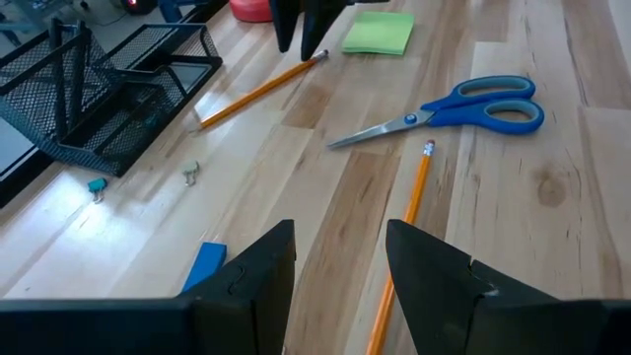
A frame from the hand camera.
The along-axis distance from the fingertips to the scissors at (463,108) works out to 19.0 cm.
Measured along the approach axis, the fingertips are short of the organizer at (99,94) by 25.0 cm.
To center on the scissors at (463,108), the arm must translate right.
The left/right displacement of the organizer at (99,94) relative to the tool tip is 24.3 cm to the left.
